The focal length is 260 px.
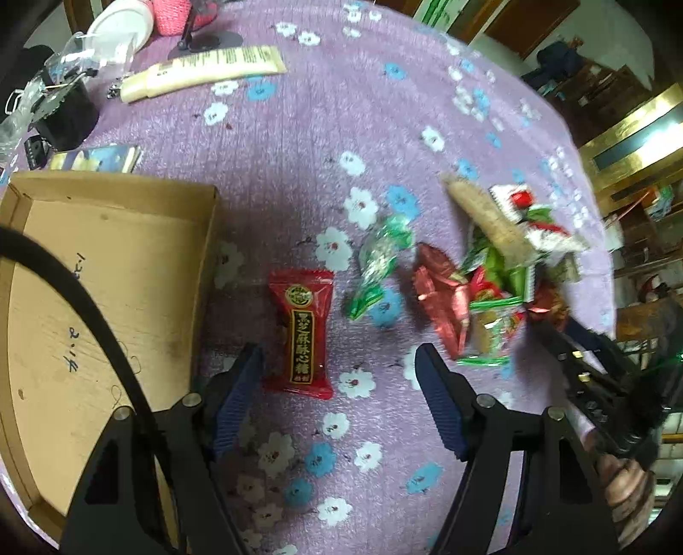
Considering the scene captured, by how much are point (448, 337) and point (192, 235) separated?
14.5cm

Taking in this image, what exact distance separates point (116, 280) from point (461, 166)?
262 mm

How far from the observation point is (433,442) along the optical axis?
141 millimetres

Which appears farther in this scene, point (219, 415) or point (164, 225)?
point (164, 225)

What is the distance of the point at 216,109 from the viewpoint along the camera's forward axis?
14.3cm

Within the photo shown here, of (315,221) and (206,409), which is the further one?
(315,221)

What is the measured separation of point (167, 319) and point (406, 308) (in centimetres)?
13.4

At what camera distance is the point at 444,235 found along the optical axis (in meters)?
0.171

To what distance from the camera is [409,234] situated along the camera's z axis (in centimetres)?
15.2

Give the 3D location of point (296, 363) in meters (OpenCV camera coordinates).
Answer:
(-0.020, 0.038, 0.118)

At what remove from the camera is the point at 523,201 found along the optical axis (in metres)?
0.192

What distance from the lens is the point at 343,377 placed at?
135 millimetres

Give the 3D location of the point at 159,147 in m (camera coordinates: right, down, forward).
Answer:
(-0.122, -0.092, 0.131)

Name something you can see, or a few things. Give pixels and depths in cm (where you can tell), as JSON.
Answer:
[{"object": "cream tube", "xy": [200, 73]}, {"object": "green twisted candy", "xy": [379, 264], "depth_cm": 13.5}, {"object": "bright red snack packet", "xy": [300, 333], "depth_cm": 12.1}, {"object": "white lid", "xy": [120, 25]}, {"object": "shallow cardboard box", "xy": [106, 299]}]

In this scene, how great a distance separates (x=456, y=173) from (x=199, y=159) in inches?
7.55

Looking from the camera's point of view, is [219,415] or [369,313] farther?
[369,313]

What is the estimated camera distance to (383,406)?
13.8 cm

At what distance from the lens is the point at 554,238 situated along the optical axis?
15.1 centimetres
